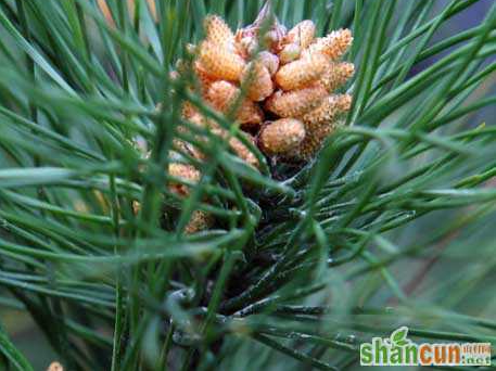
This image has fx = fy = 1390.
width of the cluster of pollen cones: 31 millimeters
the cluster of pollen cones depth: 250 millimeters
